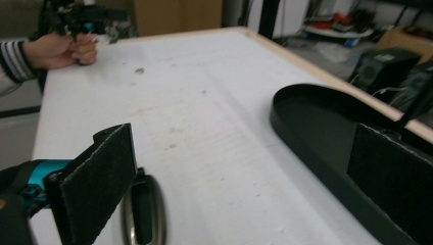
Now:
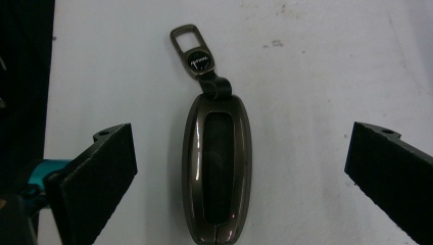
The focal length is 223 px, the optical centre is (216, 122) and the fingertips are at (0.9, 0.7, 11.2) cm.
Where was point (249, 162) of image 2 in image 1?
[165, 207]
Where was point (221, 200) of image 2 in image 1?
[147, 231]
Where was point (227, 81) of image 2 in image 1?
[142, 167]
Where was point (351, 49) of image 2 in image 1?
[214, 137]
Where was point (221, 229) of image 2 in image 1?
out of view
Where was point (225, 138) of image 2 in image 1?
[146, 201]
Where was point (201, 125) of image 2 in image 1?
[130, 194]
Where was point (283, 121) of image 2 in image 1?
[183, 182]
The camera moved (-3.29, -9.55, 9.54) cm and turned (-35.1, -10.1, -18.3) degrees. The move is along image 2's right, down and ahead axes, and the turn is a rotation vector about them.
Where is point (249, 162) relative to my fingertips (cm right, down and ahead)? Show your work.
Match in image 1: (165, 207)
Lens distortion: small
Without the rotation = (165, 207) rotated by (35.1, 10.1, 18.3) degrees = (205, 54)
Disparity in y = 54 − 162 = -108 px
Pixels from centre = 54 − 122 = -68 px
Depth = (focal length × move down − pixels from centre × move ahead) / disparity = (223 × (-9.55) − (-68) × 9.54) / (-108) = (-2129.65 − (-648.72)) / (-108) = -1480.93 / (-108) = 13.7 cm
Right of the camera = (x − centre x) × depth / focal length = (249 − 216) × 13.7 / 223 = 2.0 cm
Down from the camera = (y − centre y) × depth / focal length = (162 − 122) × 13.7 / 223 = 2.5 cm
Offset = (right, down, depth) − fingertips = (2.0, 2.5, 13.7) − (0.9, 0.7, 11.2) = (1.1, 1.8, 2.5) cm
Would the fingertips close on that exact spot? no
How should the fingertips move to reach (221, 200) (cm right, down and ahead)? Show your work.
Match in image 1: (147, 231)
Lens distortion: small
Without the rotation = (147, 231) rotated by (35.1, 10.1, 18.3) degrees = (186, 69)
Disparity in y = 69 − 200 = -131 px
Pixels from centre = 69 − 122 = -53 px
Depth = (focal length × move down − pixels from centre × move ahead) / disparity = (223 × (-9.55) − (-53) × 9.54) / (-131) = (-2129.65 − (-505.62)) / (-131) = -1624.03 / (-131) = 12.4 cm
Right of the camera = (x − centre x) × depth / focal length = (221 − 216) × 12.4 / 223 = 0.3 cm
Down from the camera = (y − centre y) × depth / focal length = (200 − 122) × 12.4 / 223 = 4.3 cm
Offset = (right, down, depth) − fingertips = (0.3, 4.3, 12.4) − (0.9, 0.7, 11.2) = (-0.6, 3.6, 1.2) cm
Would the fingertips close on that exact spot? no
